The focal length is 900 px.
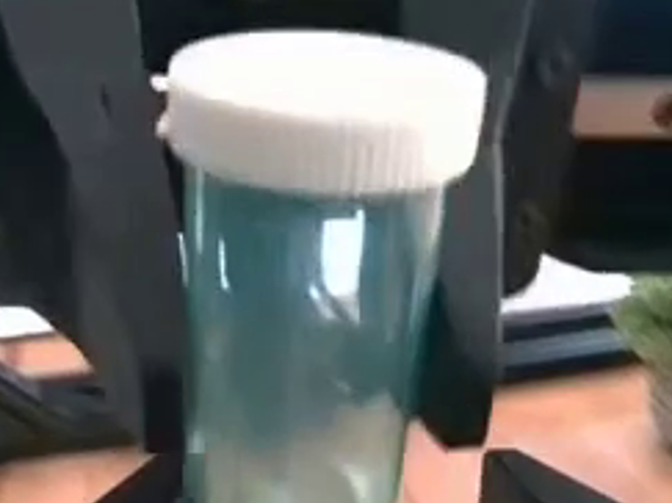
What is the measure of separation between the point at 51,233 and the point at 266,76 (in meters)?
0.07

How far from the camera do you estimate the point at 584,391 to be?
0.59 metres

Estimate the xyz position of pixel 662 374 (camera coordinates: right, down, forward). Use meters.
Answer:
(0.177, 0.068, 0.500)

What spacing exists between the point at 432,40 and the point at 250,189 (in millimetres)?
62

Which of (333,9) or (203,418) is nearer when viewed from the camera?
(203,418)

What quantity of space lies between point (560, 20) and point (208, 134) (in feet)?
0.28

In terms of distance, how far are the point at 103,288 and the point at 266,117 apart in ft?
0.13

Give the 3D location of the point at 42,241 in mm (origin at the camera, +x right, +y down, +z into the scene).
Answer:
(-46, -2, 137)

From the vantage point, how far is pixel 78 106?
112 mm

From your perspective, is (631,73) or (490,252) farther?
(631,73)

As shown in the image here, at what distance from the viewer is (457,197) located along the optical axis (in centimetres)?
10.5

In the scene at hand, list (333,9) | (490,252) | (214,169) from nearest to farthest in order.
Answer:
1. (214,169)
2. (490,252)
3. (333,9)

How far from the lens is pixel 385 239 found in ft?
0.26

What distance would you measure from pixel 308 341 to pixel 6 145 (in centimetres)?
7.5

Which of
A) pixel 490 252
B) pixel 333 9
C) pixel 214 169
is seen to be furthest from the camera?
pixel 333 9

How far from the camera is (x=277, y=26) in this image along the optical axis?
0.15 meters

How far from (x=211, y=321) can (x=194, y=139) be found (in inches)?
0.69

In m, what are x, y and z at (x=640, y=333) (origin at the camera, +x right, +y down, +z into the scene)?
(0.162, 0.045, 0.492)

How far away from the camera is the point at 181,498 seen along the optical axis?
90mm

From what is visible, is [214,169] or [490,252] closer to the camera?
[214,169]

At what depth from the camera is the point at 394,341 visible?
0.08 metres

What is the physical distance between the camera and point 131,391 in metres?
0.10

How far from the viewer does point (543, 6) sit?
142 millimetres
